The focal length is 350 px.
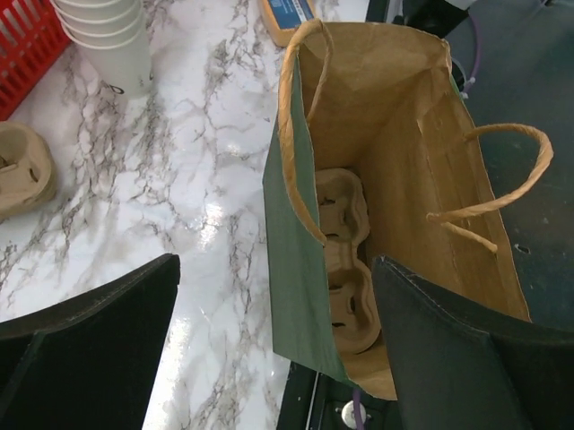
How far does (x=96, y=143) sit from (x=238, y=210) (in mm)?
209

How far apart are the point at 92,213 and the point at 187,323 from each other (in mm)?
182

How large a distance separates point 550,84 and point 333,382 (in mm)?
621

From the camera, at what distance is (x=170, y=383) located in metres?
0.392

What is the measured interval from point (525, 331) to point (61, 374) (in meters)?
0.095

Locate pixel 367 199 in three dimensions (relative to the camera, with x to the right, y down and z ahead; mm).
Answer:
(96, -25, 435)

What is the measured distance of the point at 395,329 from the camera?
0.118 m

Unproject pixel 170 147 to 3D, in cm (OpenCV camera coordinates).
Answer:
(-16.1, -9.8, 47.6)

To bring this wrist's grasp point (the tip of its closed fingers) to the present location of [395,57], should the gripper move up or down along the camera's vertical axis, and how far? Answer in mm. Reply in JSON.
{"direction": "up", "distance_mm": 138}

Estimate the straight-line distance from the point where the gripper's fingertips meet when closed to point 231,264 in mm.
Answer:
301

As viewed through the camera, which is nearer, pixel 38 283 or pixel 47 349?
pixel 47 349

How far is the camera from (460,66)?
1.925ft

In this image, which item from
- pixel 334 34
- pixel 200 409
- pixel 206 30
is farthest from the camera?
pixel 206 30

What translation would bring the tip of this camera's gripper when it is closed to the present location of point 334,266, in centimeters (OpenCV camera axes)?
(5.9, 3.7, 26.8)

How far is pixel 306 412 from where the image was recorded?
1.324 ft

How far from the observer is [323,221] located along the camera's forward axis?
1.507ft

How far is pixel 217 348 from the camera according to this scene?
1.344ft

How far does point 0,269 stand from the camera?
0.402 metres

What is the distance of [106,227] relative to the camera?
43.2 cm

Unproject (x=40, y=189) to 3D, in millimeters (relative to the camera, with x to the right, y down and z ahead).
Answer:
(-269, -32, 376)

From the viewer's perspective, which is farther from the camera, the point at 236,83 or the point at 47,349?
the point at 236,83

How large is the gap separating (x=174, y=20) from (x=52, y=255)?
388 mm

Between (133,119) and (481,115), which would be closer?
(133,119)

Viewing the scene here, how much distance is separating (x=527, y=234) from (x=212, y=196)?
45.9cm

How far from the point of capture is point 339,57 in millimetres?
252

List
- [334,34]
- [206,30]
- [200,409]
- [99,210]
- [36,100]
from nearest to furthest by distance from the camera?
[334,34] < [200,409] < [99,210] < [36,100] < [206,30]

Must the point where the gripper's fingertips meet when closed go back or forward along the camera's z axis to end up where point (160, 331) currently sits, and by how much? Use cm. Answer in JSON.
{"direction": "back", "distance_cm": 2.2}
